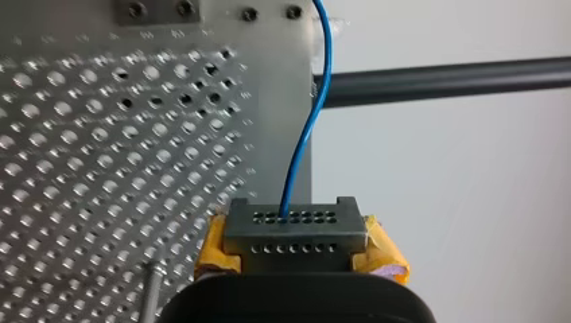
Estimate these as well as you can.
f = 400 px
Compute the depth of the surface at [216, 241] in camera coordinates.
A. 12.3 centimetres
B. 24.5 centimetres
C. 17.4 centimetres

A. 12.3 centimetres

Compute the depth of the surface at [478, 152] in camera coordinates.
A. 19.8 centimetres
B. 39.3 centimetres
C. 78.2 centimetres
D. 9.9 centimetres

B. 39.3 centimetres

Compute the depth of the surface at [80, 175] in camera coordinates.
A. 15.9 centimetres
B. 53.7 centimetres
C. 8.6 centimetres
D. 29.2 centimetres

D. 29.2 centimetres

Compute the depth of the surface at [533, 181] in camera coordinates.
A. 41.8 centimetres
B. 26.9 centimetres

A. 41.8 centimetres

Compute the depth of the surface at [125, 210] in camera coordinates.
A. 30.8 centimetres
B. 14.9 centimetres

A. 30.8 centimetres

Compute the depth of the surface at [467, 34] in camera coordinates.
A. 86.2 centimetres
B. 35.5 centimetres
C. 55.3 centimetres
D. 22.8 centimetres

B. 35.5 centimetres

